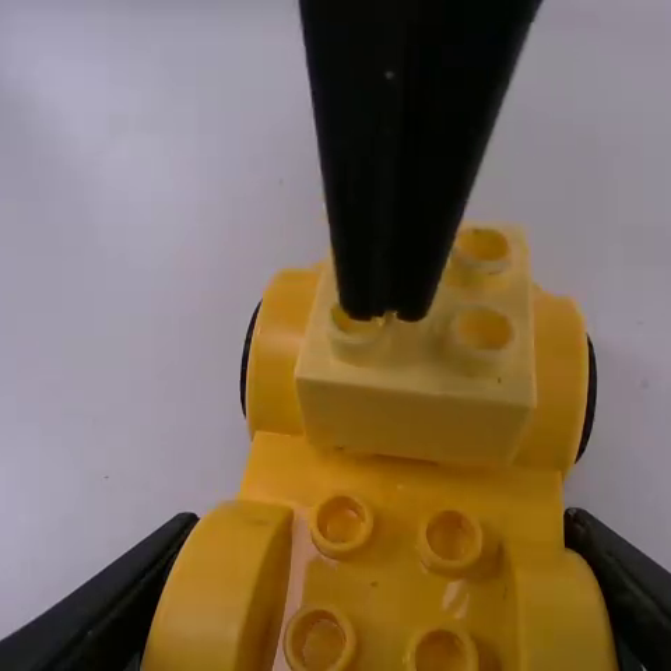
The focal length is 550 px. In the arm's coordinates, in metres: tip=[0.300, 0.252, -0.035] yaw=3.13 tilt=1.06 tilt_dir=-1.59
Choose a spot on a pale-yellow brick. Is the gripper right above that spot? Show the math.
Pale-yellow brick: at (417, 417)
Spot straight below the gripper: (380, 542)
Gap right in the image ≈ 0.005 m
Gap up in the image ≈ 0.008 m
Image right, in the arm's axes = (cos(yaw), sin(yaw)) = (cos(3.13), sin(3.13)) = (-1.000, 0.012)
Image up, in the arm's axes = (-sin(yaw), cos(yaw)) = (-0.012, -1.000)
Move = gap right · image right + gap up · image up = 0.005 · (-1.000, 0.012) + 0.008 · (-0.012, -1.000) = (-0.005, -0.008) m
New position = tip + move = (0.300, 0.252) + (-0.005, -0.008) = (0.295, 0.244) m
Length of the move = √((-0.005)² + (-0.008)²) = 0.009 m
Lined up (within 0.02 m)? 0.009 < 0.02, so yes
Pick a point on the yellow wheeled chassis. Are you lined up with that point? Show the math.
Yellow wheeled chassis: at (396, 482)
Spot straight below the gripper: (380, 542)
Gap right in the image ≈ 0.003 m
Gap up in the image ≈ 0.005 m
Image right, in the arm's axes = (cos(yaw), sin(yaw)) = (cos(3.13), sin(3.13)) = (-1.000, 0.012)
Image up, in the arm's axes = (-sin(yaw), cos(yaw)) = (-0.012, -1.000)
Move = gap right · image right + gap up · image up = 0.003 · (-1.000, 0.012) + 0.005 · (-0.012, -1.000) = (-0.003, -0.005) m
New position = tip + move = (0.300, 0.252) + (-0.003, -0.005) = (0.297, 0.247) m
Length of the move = √((-0.003)² + (-0.005)²) = 0.006 m
Lined up (within 0.02 m)? 0.006 < 0.02, so yes
